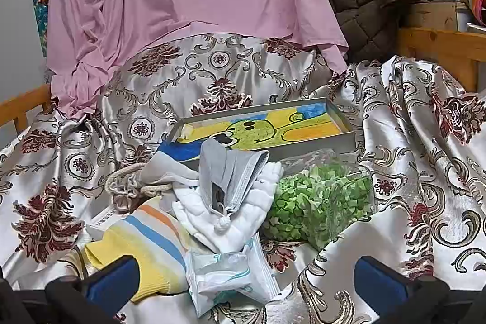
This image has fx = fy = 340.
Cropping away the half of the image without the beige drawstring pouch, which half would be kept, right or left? left
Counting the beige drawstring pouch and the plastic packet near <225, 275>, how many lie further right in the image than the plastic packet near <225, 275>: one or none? none
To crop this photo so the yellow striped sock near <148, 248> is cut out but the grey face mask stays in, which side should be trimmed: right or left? left
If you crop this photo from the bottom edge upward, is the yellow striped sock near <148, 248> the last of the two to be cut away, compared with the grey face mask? no
